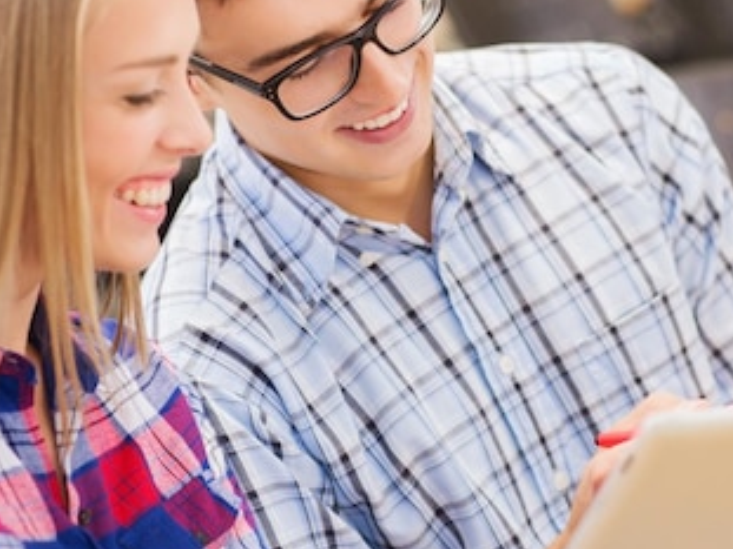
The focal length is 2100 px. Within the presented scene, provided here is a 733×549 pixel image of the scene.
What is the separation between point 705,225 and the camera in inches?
74.6

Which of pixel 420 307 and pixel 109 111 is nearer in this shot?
pixel 109 111

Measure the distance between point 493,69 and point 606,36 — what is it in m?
2.91

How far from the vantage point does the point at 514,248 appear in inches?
70.5

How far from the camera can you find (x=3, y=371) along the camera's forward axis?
1284mm

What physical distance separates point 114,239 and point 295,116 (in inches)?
15.2

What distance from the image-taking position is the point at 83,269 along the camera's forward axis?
4.14ft

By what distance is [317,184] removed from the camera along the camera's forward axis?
5.79ft

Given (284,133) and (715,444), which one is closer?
(715,444)

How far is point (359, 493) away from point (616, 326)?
276 millimetres

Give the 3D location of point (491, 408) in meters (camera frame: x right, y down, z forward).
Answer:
(0.10, 0.11, 1.73)

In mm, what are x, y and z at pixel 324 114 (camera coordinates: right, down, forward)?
(-34, -127, 1667)

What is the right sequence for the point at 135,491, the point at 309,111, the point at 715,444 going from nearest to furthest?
the point at 715,444 < the point at 135,491 < the point at 309,111

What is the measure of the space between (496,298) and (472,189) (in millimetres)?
101

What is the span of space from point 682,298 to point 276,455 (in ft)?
1.36

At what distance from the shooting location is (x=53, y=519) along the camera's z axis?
49.8 inches

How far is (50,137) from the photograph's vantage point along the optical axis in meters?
1.21

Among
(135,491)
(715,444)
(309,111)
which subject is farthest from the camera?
(309,111)

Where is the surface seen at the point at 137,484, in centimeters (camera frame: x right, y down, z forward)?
(-15, 13, 135)

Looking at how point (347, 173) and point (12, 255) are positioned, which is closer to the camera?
point (12, 255)

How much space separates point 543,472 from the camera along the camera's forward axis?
1746 millimetres

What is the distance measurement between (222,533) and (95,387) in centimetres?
13

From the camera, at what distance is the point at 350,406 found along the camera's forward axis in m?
1.70
